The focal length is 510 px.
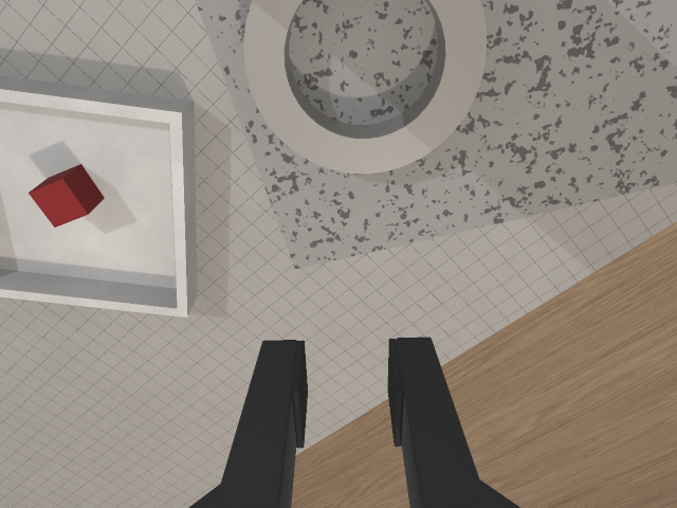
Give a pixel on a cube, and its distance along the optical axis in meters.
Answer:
[67, 196], 0.277 meters

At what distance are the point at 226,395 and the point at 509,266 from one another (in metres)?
0.227

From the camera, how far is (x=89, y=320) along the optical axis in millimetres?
353

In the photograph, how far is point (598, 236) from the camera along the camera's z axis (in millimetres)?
313

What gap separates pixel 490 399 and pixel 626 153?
4.275 feet

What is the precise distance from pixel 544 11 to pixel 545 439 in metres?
1.562

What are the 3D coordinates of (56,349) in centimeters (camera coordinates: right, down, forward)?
(-20.4, 6.9, 36.7)

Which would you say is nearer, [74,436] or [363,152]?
[363,152]

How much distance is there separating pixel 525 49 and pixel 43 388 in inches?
15.81

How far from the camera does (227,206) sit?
30.7cm

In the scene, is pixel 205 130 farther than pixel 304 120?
Yes

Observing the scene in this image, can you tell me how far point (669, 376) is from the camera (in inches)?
55.54

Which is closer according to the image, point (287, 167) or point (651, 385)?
point (287, 167)

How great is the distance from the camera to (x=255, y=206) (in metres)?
0.307

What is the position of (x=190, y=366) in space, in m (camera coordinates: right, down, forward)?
(-0.108, 0.083, 0.373)

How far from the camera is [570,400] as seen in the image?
4.803 ft

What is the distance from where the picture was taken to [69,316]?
352 mm

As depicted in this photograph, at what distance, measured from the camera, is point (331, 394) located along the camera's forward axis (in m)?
0.385

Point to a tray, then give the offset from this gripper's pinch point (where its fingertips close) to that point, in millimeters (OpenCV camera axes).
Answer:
(131, 187), offset (-123, -64, 183)
